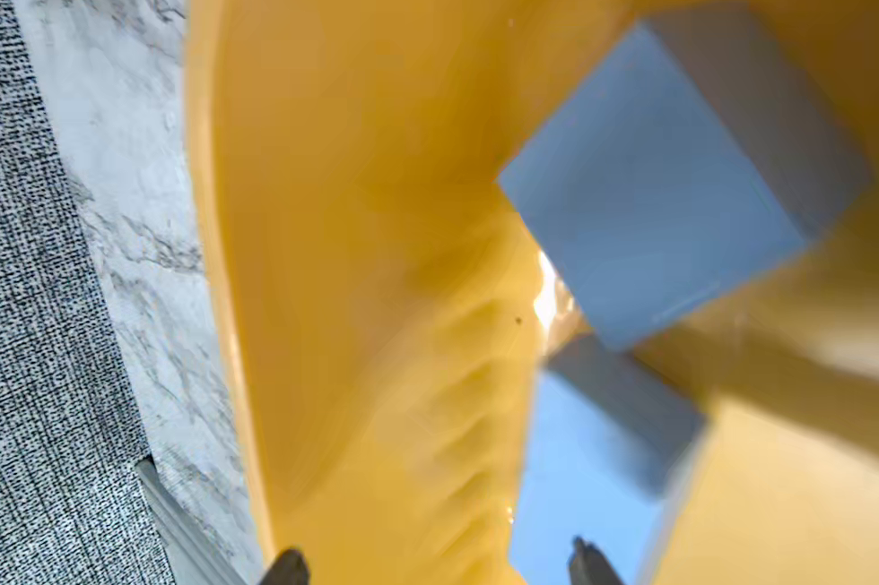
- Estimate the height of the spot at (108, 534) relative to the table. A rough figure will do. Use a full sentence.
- Relative to the table, the height of the spot at (108, 534) is 31 mm.
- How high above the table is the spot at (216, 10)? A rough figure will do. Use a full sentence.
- Measured up from the table, the spot at (216, 10) is at 68 mm.
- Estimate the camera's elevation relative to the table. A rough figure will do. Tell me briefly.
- The lens's height over the table is 103 mm.
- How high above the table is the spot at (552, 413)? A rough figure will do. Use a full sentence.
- Relative to the table, the height of the spot at (552, 413) is 24 mm.
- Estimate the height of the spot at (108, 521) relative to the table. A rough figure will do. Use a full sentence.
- Relative to the table, the height of the spot at (108, 521) is 28 mm.
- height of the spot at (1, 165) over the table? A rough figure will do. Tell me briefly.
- The spot at (1, 165) is 17 mm above the table.
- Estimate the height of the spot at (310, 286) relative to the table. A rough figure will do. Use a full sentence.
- Relative to the table, the height of the spot at (310, 286) is 55 mm.
